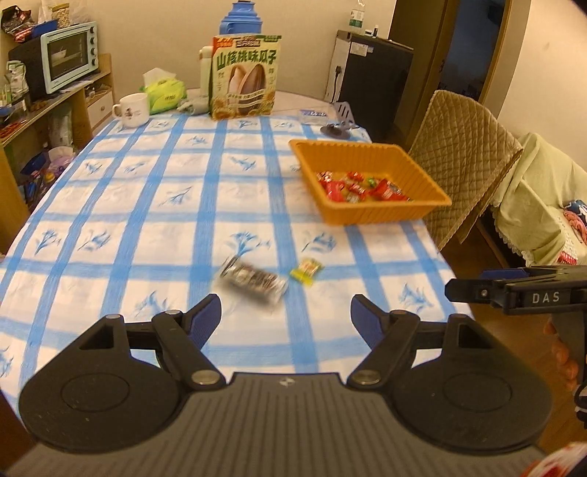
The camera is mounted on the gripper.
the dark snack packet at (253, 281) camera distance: 333 mm.
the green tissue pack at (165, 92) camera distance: 720 mm.
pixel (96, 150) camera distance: 557 mm.
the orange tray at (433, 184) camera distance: 498 mm.
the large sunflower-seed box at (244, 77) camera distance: 662 mm.
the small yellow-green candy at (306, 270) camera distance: 372 mm.
